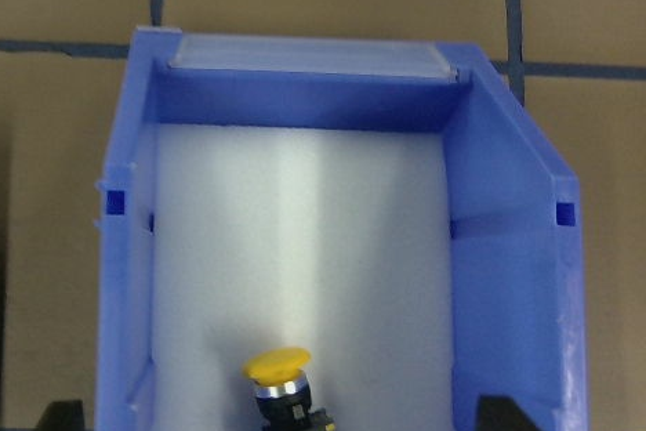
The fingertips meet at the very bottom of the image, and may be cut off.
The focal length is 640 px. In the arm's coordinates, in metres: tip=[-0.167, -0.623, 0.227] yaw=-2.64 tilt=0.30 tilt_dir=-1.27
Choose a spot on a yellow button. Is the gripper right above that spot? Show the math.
Yellow button: at (273, 368)
Where the gripper would land: (230, 352)
Error right in the picture ≈ 0.022 m
Error up in the picture ≈ -0.006 m
Picture right, in the arm's axes = (cos(yaw), sin(yaw)) = (cos(-2.64), sin(-2.64)) = (-0.877, -0.481)
Picture up, in the arm's axes = (-sin(yaw), cos(yaw)) = (0.481, -0.877)
Move = error right * picture right + error up * picture up = 0.022 * (-0.877, -0.481) + (-0.006) * (0.481, -0.877) = (-0.022, -0.005) m
Target = tip + move = (-0.167, -0.623) + (-0.022, -0.005) = (-0.189, -0.628) m
Length of the move = sqrt((-0.022)^2 + (-0.005)^2) = 0.023 m
Lined up (within 0.02 m)? 0.023 >= 0.02, so no
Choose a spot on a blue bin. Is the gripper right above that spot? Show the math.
Blue bin: at (512, 192)
Where the gripper would land: (230, 352)
Error right in the picture ≈ 0.134 m
Error up in the picture ≈ 0.077 m
Picture right, in the arm's axes = (cos(yaw), sin(yaw)) = (cos(-2.64), sin(-2.64)) = (-0.877, -0.481)
Picture up, in the arm's axes = (-sin(yaw), cos(yaw)) = (0.481, -0.877)
Move = error right * picture right + error up * picture up = 0.134 * (-0.877, -0.481) + 0.077 * (0.481, -0.877) = (-0.080, -0.132) m
Target = tip + move = (-0.167, -0.623) + (-0.080, -0.132) = (-0.247, -0.755) m
Length of the move = sqrt((-0.080)^2 + (-0.132)^2) = 0.154 m
Lined up (within 0.02 m)? 0.154 >= 0.02, so no
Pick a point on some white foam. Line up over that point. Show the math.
White foam: at (301, 236)
Where the gripper would land: (230, 352)
Error right in the picture ≈ 0.044 m
Error up in the picture ≈ 0.065 m
Picture right, in the arm's axes = (cos(yaw), sin(yaw)) = (cos(-2.64), sin(-2.64)) = (-0.877, -0.481)
Picture up, in the arm's axes = (-sin(yaw), cos(yaw)) = (0.481, -0.877)
Move = error right * picture right + error up * picture up = 0.044 * (-0.877, -0.481) + 0.065 * (0.481, -0.877) = (-0.007, -0.078) m
Target = tip + move = (-0.167, -0.623) + (-0.007, -0.078) = (-0.174, -0.701) m
Length of the move = sqrt((-0.007)^2 + (-0.078)^2) = 0.078 m
Already lined up (within 0.02 m)? 0.078 >= 0.02, so no
